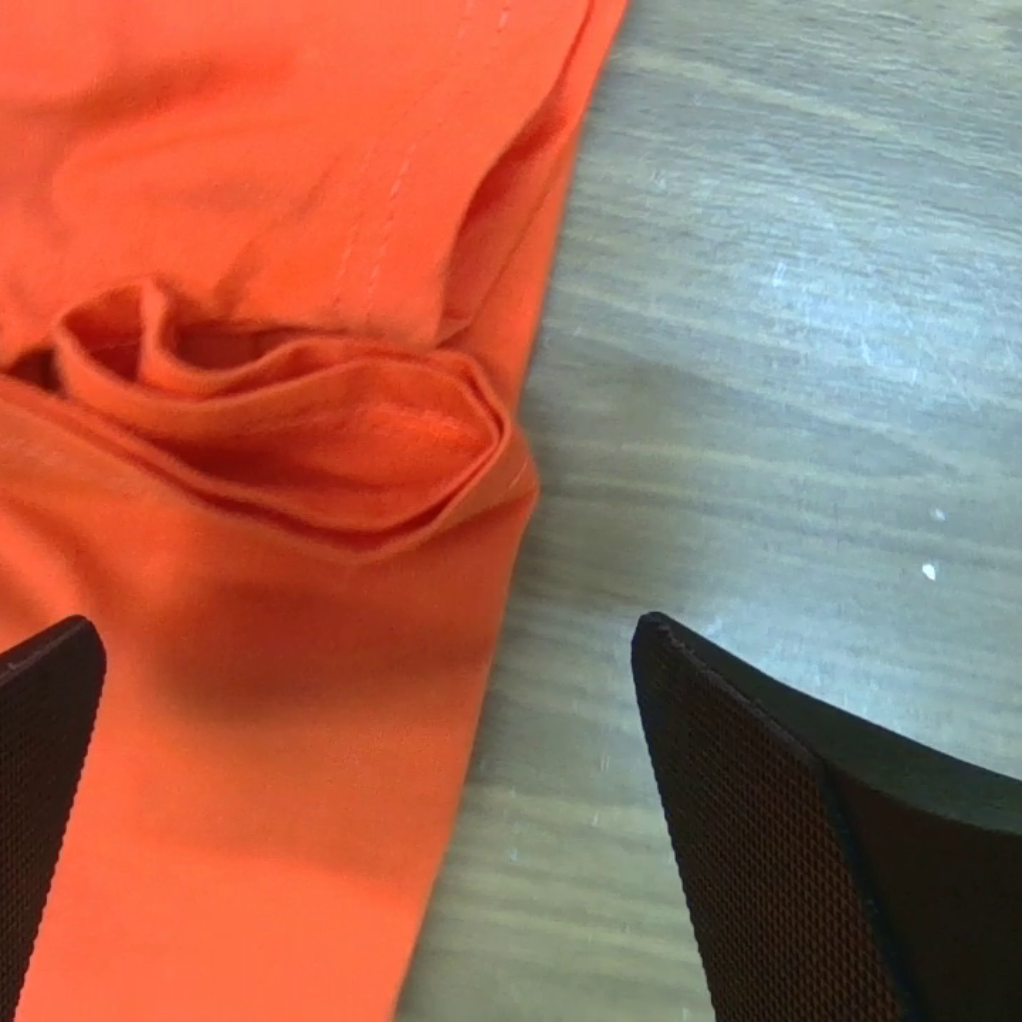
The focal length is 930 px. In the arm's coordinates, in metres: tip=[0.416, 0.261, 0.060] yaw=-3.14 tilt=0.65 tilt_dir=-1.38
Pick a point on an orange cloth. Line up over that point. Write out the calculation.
Orange cloth: pixel (12, 307)
Spot straight below the gripper: (394, 584)
Offset right in the image ≈ -0.072 m
Offset up in the image ≈ 0.053 m
Image right, in the arm's axes = (cos(yaw), sin(yaw)) = (cos(-3.14), sin(-3.14)) = (-1.000, -0.002)
Image up, in the arm's axes = (-sin(yaw), cos(yaw)) = (0.002, -1.000)
Move = offset right · image right + offset up · image up = -0.072 · (-1.000, -0.002) + 0.053 · (0.002, -1.000) = (0.072, -0.053) m
Goal = tip + move = (0.416, 0.261) + (0.072, -0.053) = (0.488, 0.208) m
Length of the move = √(0.072² + (-0.053)²) = 0.089 m
Lined up before moving (within 0.02 m)? 0.089 ≥ 0.02, so no
